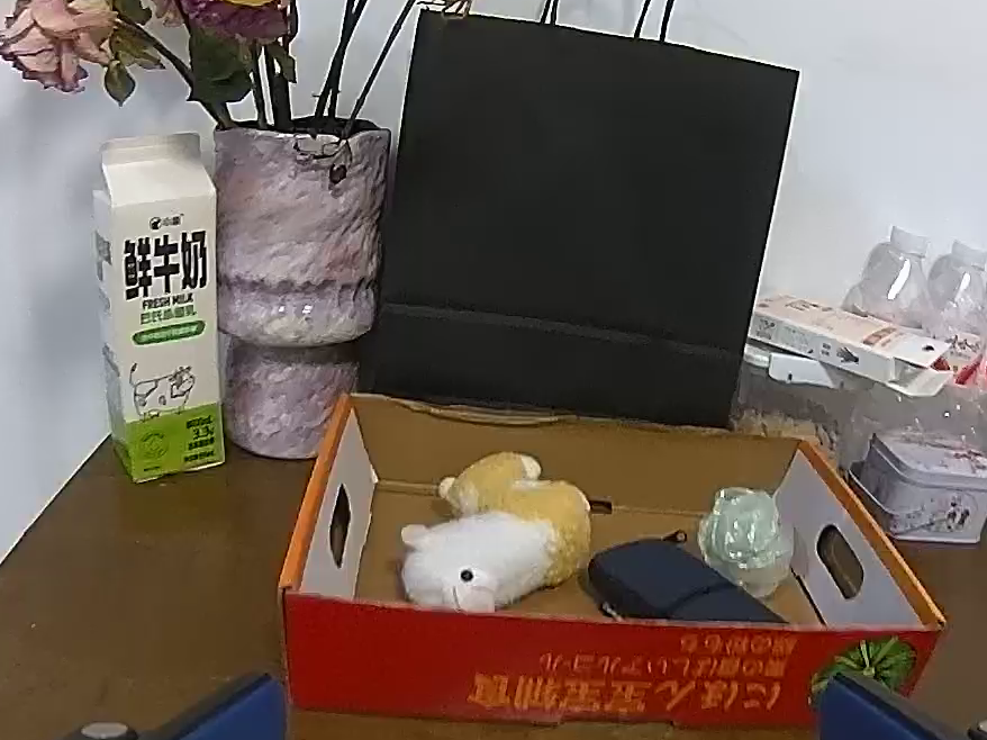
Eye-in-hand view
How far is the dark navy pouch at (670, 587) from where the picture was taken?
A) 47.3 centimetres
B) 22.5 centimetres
A
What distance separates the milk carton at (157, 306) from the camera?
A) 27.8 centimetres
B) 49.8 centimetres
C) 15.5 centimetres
B
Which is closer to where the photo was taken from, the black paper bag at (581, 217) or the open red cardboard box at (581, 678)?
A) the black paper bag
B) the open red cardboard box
B
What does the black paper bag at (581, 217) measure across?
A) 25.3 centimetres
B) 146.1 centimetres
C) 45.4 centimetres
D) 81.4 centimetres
A
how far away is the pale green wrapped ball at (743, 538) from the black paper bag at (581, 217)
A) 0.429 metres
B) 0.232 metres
B
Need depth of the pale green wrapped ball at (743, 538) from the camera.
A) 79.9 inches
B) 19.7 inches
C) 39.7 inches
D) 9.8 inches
B
